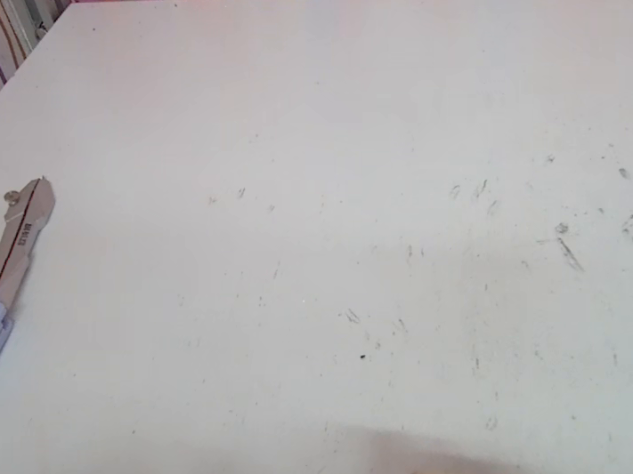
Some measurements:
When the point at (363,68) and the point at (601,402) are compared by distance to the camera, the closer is the point at (601,402).
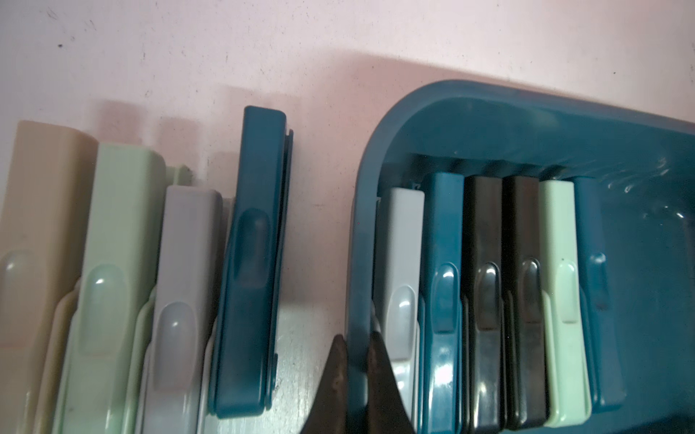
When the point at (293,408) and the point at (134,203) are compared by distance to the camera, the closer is the point at (134,203).
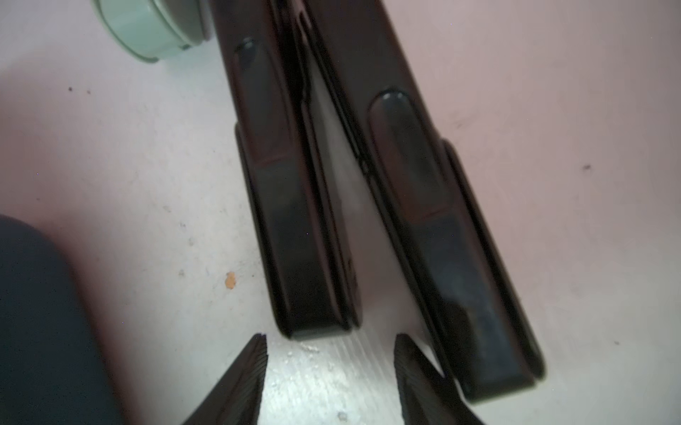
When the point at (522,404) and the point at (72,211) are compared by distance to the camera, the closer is the point at (522,404).
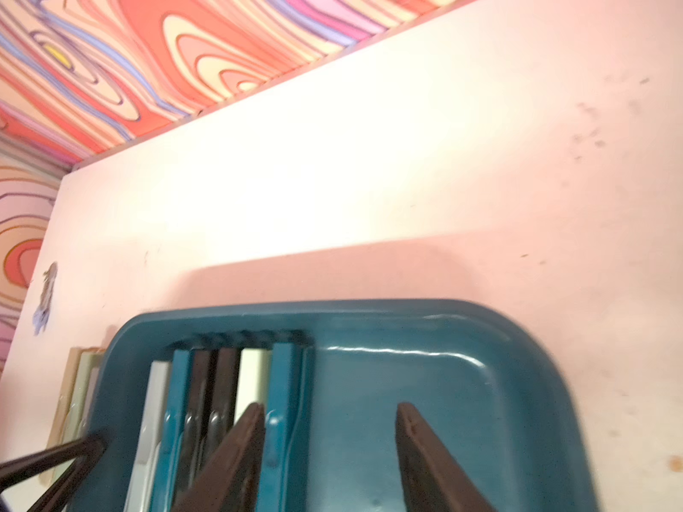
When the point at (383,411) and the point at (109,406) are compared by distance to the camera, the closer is the point at (383,411).
